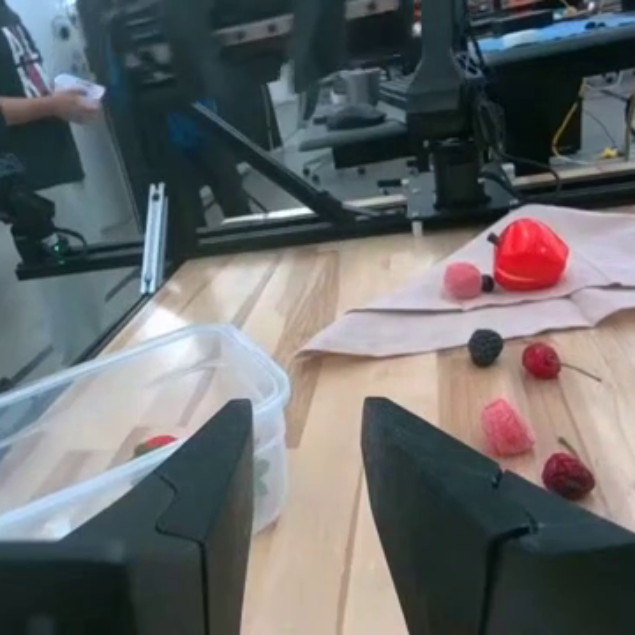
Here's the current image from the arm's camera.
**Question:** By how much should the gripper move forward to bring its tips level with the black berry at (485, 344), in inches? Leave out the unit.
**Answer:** 11.1

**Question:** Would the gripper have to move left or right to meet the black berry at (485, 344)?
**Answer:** right

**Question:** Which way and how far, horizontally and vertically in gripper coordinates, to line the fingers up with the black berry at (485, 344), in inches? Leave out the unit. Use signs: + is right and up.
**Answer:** [6.1, -4.1]

